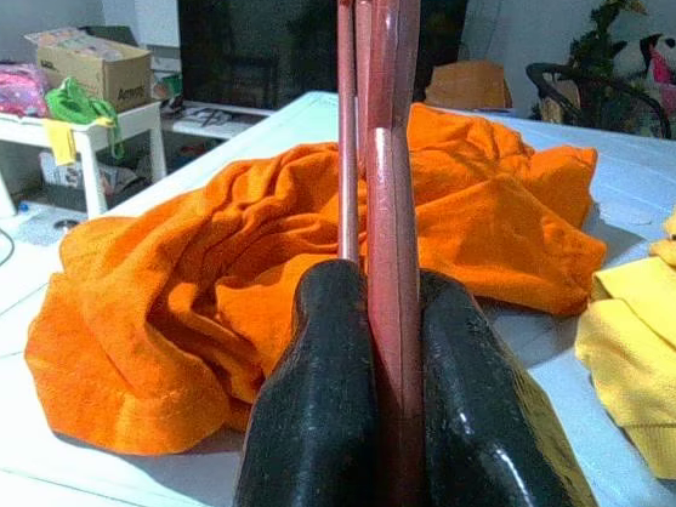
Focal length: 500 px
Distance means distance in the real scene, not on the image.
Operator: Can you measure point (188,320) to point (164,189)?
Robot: Roughly 25.5 centimeters.
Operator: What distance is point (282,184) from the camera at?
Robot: It's roughly 24.1 centimeters from the lens.
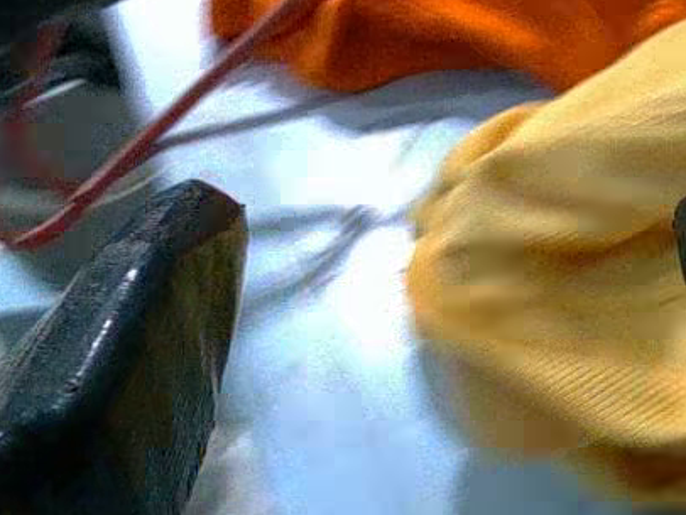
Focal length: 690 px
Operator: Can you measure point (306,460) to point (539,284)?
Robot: Roughly 9.0 centimeters.
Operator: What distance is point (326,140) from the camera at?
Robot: It's roughly 29.6 centimeters from the lens.
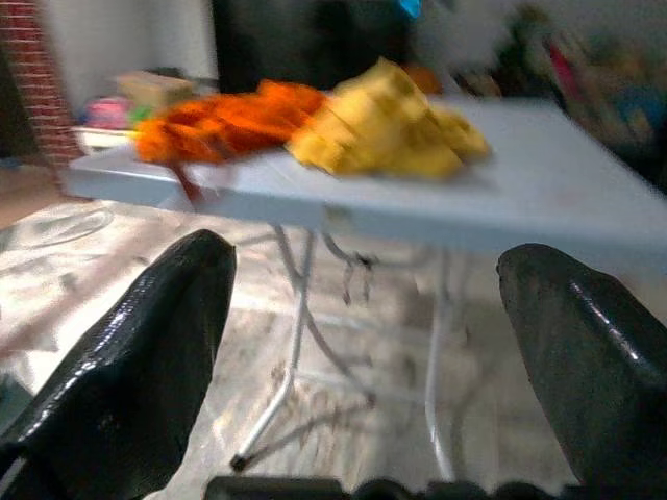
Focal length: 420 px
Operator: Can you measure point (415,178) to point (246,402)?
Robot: Roughly 81.9 centimeters.
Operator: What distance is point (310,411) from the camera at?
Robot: It's roughly 108.5 centimeters from the lens.
